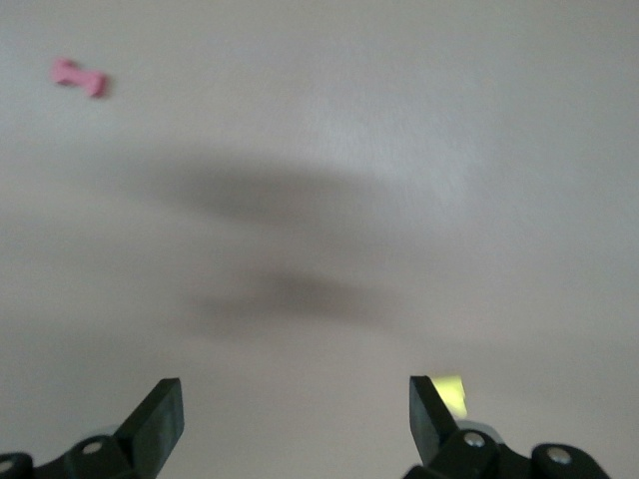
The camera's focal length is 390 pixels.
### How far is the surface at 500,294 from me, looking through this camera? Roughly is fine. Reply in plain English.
In this image, the depth of the surface at 500,294 is roughly 10 in.

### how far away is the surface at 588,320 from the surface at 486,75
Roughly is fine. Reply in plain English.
The estimated distance from the surface at 588,320 to the surface at 486,75 is 7 in.

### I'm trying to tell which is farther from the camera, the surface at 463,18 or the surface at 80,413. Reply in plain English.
Ranking the surface at 463,18 and the surface at 80,413 by depth, the farther comes out as the surface at 80,413.

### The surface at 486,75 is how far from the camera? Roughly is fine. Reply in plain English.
The z-distance from the camera to the surface at 486,75 is 9 in.

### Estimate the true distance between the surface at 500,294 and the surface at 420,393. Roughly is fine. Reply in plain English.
Measured in 3D, the distance from the surface at 500,294 to the surface at 420,393 is 6 in.

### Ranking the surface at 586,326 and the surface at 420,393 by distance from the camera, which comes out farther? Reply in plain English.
Of the two, the surface at 586,326 and the surface at 420,393, the farther is the surface at 586,326.

